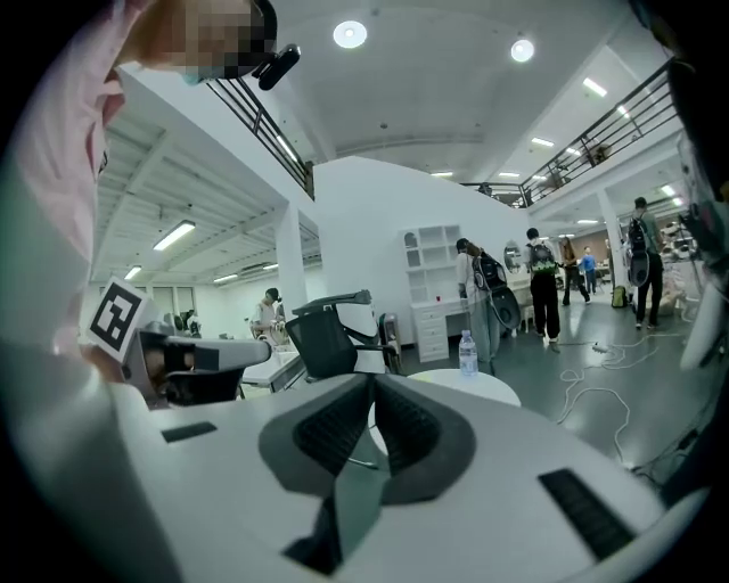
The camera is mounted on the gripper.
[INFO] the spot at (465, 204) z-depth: 2.5 meters
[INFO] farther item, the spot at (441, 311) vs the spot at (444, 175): The spot at (444, 175)
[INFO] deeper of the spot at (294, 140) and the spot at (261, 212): The spot at (294, 140)
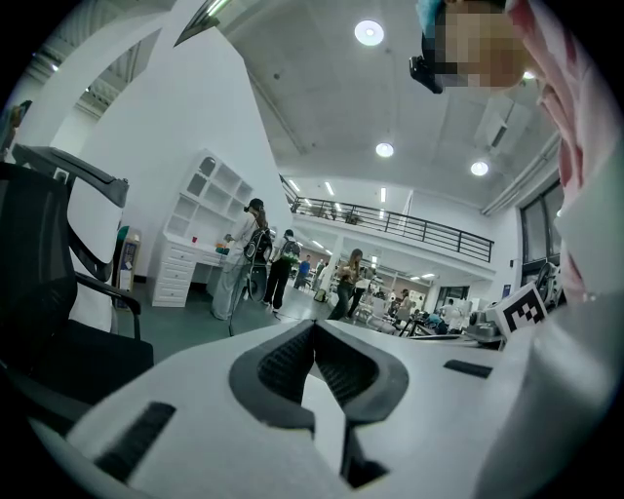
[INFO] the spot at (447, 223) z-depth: 4.1 meters
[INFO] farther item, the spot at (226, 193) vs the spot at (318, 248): The spot at (318, 248)
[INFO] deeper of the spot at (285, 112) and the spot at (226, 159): The spot at (285, 112)
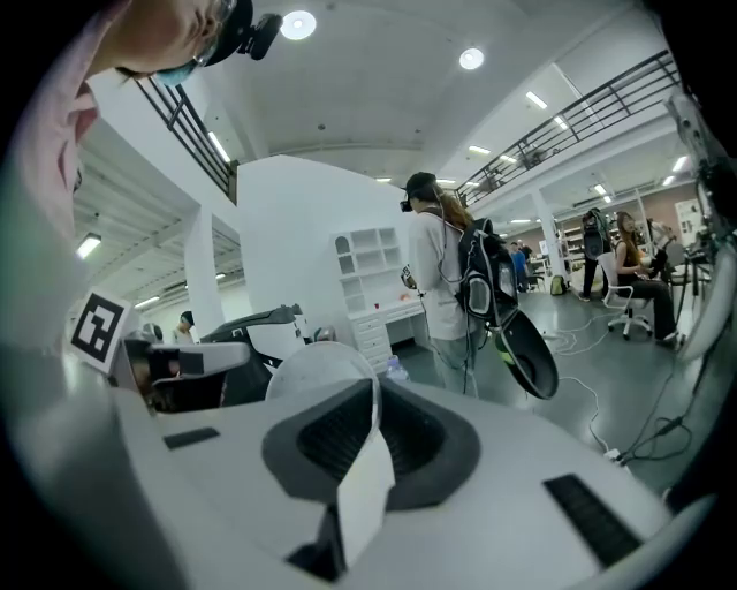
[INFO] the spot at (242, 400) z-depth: 0.7 meters
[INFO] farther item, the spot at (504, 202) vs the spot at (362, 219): The spot at (504, 202)
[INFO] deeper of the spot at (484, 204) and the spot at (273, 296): The spot at (484, 204)
